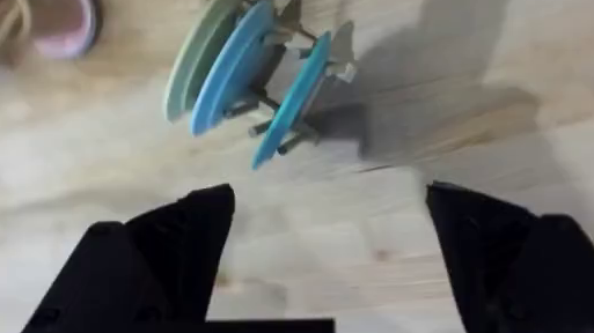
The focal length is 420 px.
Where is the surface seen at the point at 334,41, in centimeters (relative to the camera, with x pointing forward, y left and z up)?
(35.6, -3.2, 10.6)

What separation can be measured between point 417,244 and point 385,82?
15.1 centimetres

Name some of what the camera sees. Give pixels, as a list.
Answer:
- dish rack (281, 101)

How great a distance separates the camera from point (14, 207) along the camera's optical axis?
0.50 meters

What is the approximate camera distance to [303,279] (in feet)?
1.40

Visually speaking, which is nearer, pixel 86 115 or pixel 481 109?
pixel 481 109

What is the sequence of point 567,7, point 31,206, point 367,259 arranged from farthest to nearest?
point 31,206, point 367,259, point 567,7

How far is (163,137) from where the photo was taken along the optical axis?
0.43 metres

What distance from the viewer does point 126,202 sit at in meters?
0.46

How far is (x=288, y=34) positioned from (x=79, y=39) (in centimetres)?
20.4

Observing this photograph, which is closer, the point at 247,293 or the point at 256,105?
the point at 256,105

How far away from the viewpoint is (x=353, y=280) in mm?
412

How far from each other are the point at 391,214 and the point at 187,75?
217mm

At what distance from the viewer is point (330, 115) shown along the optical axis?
0.38 meters

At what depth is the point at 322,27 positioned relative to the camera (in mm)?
357

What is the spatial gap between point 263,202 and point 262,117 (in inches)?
3.34

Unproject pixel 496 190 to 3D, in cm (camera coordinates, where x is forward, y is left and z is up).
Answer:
(35.3, -17.2, -2.0)

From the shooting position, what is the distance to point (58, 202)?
48.2 centimetres
